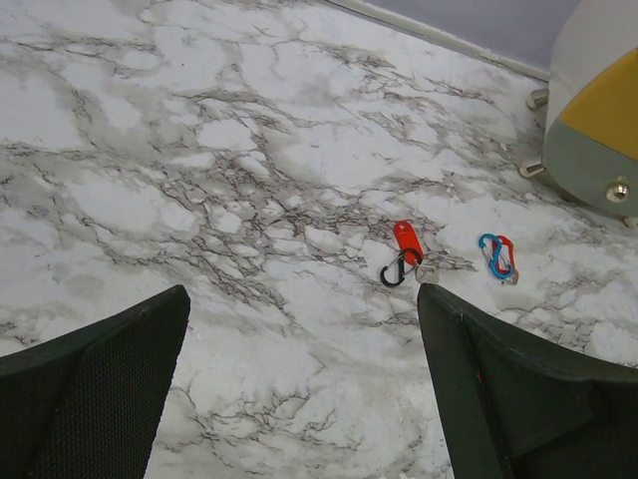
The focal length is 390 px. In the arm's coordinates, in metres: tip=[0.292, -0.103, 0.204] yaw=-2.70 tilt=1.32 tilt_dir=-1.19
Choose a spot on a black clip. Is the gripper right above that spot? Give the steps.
Black clip: at (393, 273)
Spot straight below the gripper: (257, 365)
Error right in the picture ≈ 0.126 m
Error up in the picture ≈ 0.090 m
Picture right, in the arm's axes = (cos(yaw), sin(yaw)) = (cos(-2.70), sin(-2.70)) = (-0.904, -0.427)
Picture up, in the arm's axes = (-sin(yaw), cos(yaw)) = (0.427, -0.904)
Move = error right * picture right + error up * picture up = 0.126 * (-0.904, -0.427) + 0.090 * (0.427, -0.904) = (-0.075, -0.135) m
Target = tip + move = (0.292, -0.103) + (-0.075, -0.135) = (0.217, -0.238) m
Distance to move = sqrt((-0.075)^2 + (-0.135)^2) = 0.154 m
Lined up (within 0.02 m)? 0.154 >= 0.02, so no
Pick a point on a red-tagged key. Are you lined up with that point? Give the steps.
Red-tagged key: at (405, 240)
Spot straight below the gripper: (257, 365)
Error right in the picture ≈ 0.142 m
Error up in the picture ≈ 0.125 m
Picture right, in the arm's axes = (cos(yaw), sin(yaw)) = (cos(-2.70), sin(-2.70)) = (-0.904, -0.427)
Picture up, in the arm's axes = (-sin(yaw), cos(yaw)) = (0.427, -0.904)
Move = error right * picture right + error up * picture up = 0.142 * (-0.904, -0.427) + 0.125 * (0.427, -0.904) = (-0.075, -0.174) m
Target = tip + move = (0.292, -0.103) + (-0.075, -0.174) = (0.217, -0.277) m
Distance to move = sqrt((-0.075)^2 + (-0.174)^2) = 0.189 m
Lined up (within 0.02 m)? 0.189 >= 0.02, so no
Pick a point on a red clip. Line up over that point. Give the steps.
Red clip: at (509, 244)
Spot straight below the gripper: (257, 365)
Error right in the picture ≈ 0.267 m
Error up in the picture ≈ 0.132 m
Picture right, in the arm's axes = (cos(yaw), sin(yaw)) = (cos(-2.70), sin(-2.70)) = (-0.904, -0.427)
Picture up, in the arm's axes = (-sin(yaw), cos(yaw)) = (0.427, -0.904)
Move = error right * picture right + error up * picture up = 0.267 * (-0.904, -0.427) + 0.132 * (0.427, -0.904) = (-0.185, -0.233) m
Target = tip + move = (0.292, -0.103) + (-0.185, -0.233) = (0.107, -0.336) m
Distance to move = sqrt((-0.185)^2 + (-0.233)^2) = 0.298 m
Lined up before the move (within 0.02 m)? 0.298 >= 0.02, so no
